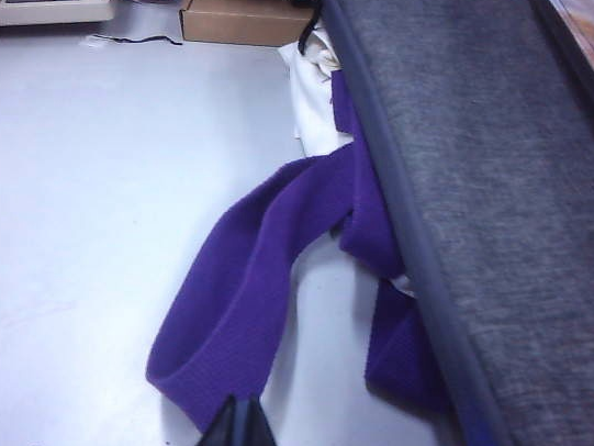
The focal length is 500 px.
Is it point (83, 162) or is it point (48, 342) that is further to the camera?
point (83, 162)

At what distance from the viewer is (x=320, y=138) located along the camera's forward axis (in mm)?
309

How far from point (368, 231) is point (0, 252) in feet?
0.643

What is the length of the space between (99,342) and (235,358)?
0.077m

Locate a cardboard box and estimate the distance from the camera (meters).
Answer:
(238, 17), 0.442 meters

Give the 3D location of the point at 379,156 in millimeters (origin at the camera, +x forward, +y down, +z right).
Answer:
(221, -29, 36)

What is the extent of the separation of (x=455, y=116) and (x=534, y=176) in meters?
0.045

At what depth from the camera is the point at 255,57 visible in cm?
44.2

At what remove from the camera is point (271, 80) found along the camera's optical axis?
0.415 m

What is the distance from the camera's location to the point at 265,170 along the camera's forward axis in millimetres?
331

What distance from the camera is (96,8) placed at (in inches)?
16.56

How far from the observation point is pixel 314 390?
226mm

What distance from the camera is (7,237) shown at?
0.274m

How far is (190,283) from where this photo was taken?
0.248 metres

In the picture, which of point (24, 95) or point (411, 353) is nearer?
point (411, 353)

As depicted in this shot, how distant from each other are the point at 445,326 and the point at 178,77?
12.84 inches

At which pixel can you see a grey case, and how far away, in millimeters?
[458, 113], 232 millimeters

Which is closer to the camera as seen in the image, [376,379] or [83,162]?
[376,379]

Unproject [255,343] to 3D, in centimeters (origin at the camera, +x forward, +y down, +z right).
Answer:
(20.4, 4.9, -1.7)
